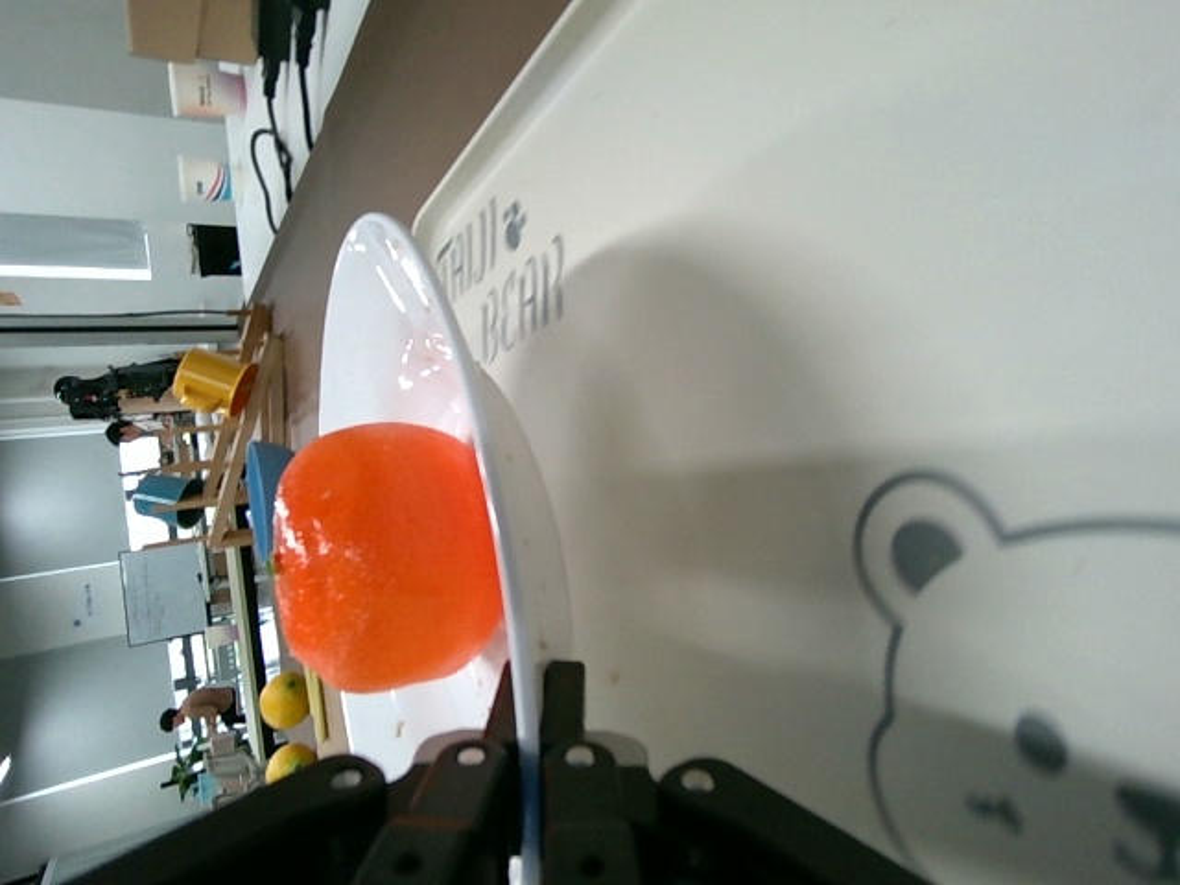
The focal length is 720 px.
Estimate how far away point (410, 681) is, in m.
0.184
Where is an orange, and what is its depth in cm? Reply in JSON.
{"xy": [388, 581], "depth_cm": 16.9}
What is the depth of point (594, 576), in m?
0.268
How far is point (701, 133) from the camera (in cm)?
19.8
